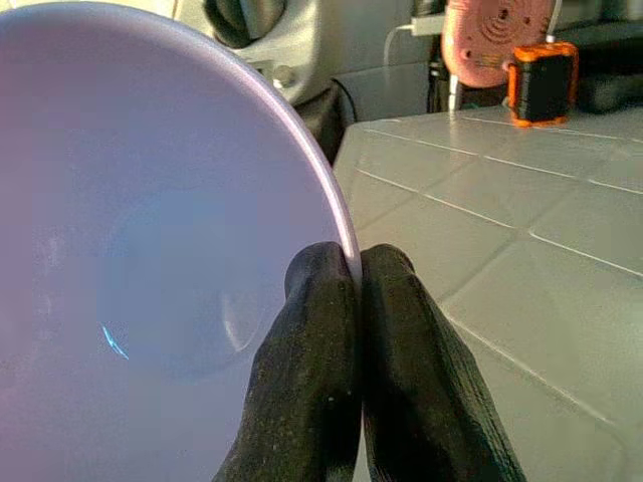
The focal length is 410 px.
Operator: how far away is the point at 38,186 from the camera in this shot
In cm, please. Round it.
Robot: 13 cm
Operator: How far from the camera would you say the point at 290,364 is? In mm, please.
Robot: 60 mm
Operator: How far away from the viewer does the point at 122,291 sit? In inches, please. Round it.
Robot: 6 in
